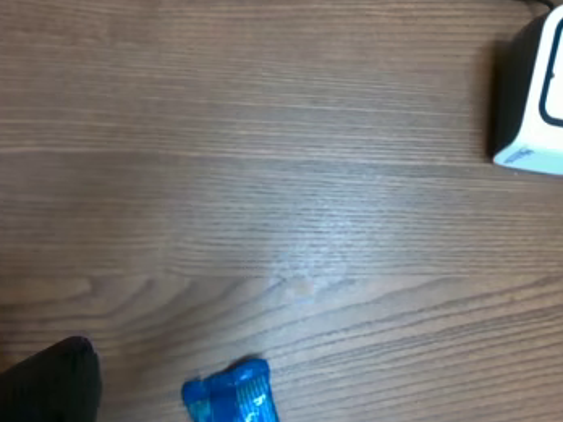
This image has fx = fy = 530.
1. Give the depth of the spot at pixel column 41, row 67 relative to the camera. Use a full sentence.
The depth of the spot at pixel column 41, row 67 is 15.8 in.
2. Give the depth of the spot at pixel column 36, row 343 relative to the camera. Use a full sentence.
The depth of the spot at pixel column 36, row 343 is 15.0 in.
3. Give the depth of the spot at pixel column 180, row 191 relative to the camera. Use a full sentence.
The depth of the spot at pixel column 180, row 191 is 15.9 in.
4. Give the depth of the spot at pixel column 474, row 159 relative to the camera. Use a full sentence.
The depth of the spot at pixel column 474, row 159 is 17.1 in.
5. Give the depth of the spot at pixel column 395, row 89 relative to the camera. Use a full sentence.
The depth of the spot at pixel column 395, row 89 is 17.0 in.
